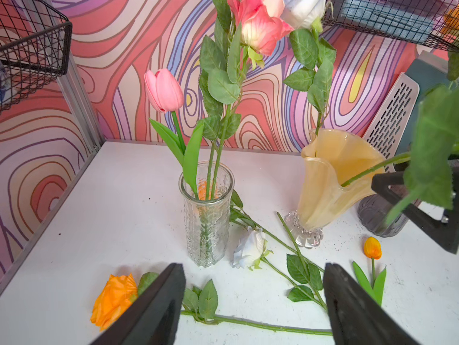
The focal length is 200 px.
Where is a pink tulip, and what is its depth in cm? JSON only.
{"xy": [163, 90], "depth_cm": 21.2}
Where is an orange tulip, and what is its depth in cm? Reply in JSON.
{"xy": [372, 247], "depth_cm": 44.8}
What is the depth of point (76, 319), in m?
0.314
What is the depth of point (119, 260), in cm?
38.0
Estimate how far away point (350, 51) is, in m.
0.528
